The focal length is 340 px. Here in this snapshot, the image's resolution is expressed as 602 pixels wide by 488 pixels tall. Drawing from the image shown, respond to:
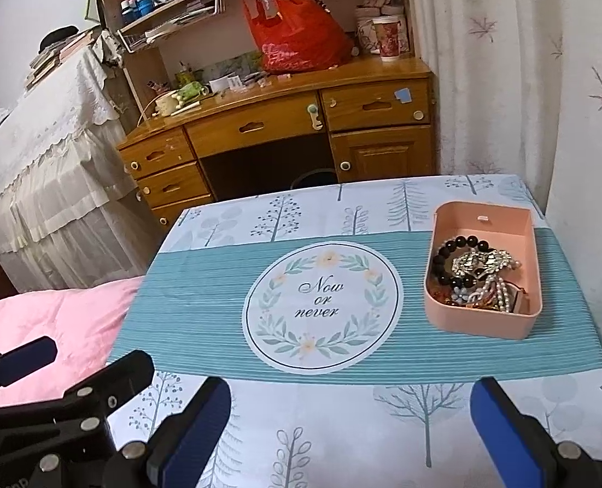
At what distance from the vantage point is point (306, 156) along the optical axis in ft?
4.885

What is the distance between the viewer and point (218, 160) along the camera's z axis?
1290 mm

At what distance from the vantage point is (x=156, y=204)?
1341mm

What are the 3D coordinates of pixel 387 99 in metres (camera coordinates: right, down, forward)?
(0.249, -0.454, 0.939)

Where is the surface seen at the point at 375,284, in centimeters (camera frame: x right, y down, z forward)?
(9.1, 4.9, 40.0)

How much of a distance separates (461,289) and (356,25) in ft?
4.181

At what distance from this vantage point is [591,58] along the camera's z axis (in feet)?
0.642

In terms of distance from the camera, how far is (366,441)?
26.3 cm

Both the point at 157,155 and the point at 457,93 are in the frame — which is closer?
the point at 457,93

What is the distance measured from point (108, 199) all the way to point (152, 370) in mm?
1358

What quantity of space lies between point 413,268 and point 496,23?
52.9 cm

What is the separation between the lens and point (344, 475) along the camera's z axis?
0.245 m

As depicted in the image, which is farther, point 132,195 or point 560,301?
point 132,195

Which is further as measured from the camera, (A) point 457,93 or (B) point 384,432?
(A) point 457,93

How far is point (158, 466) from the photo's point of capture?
6.4cm

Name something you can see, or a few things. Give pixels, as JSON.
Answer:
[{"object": "black bead bracelet", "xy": [451, 249]}]

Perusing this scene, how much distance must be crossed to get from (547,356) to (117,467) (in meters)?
0.367

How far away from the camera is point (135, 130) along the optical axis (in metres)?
1.257
